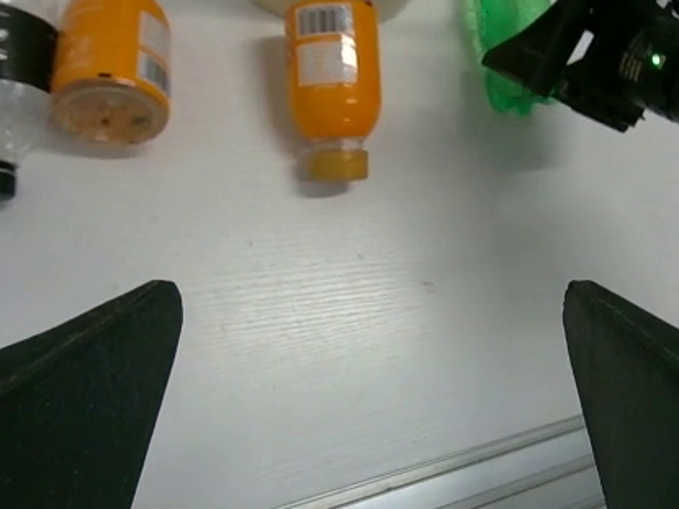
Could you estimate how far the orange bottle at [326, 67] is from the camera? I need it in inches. 15.6
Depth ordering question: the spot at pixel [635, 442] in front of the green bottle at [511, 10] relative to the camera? yes
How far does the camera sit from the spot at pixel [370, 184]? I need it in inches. 18.0
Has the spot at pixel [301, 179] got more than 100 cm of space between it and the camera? no
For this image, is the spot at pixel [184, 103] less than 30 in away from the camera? yes
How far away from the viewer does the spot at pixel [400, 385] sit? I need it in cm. 43.3
